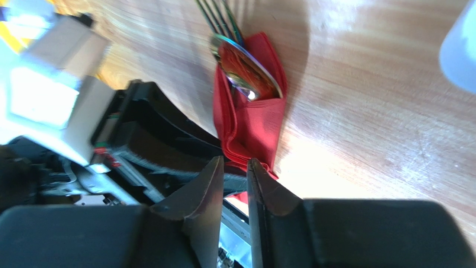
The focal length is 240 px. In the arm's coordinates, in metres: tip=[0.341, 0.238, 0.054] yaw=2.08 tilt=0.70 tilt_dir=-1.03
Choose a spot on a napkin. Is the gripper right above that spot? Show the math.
Napkin: at (248, 121)
Where the gripper would land: (263, 130)
Gap right in the image ~ -0.013 m
Gap up in the image ~ 0.000 m
Image right, in the arm's axes = (cos(yaw), sin(yaw)) = (cos(2.08), sin(2.08)) = (-0.487, 0.873)
Image up, in the arm's axes = (-sin(yaw), cos(yaw)) = (-0.873, -0.487)
Move = gap right * image right + gap up * image up = -0.013 * (-0.487, 0.873) + 0.000 * (-0.873, -0.487) = (0.006, -0.011) m
Goal = tip + move = (0.341, 0.238) + (0.006, -0.011) = (0.347, 0.227) m
Distance to move = sqrt(0.006**2 + (-0.011)**2) = 0.013 m
Lined up (within 0.02 m)? 0.013 < 0.02, so yes
